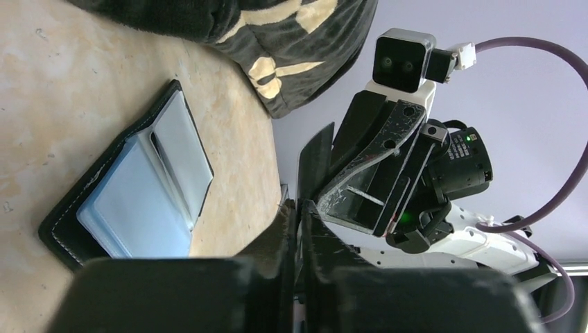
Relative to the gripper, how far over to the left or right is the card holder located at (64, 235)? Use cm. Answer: Left by 10.3 cm
